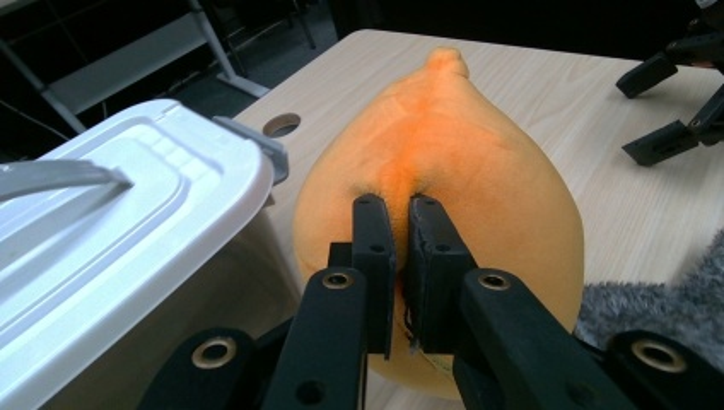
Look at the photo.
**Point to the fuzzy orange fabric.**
(444, 163)

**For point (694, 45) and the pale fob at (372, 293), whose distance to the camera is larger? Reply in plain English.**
I'd need a view that shows the pale fob, and this one doesn't.

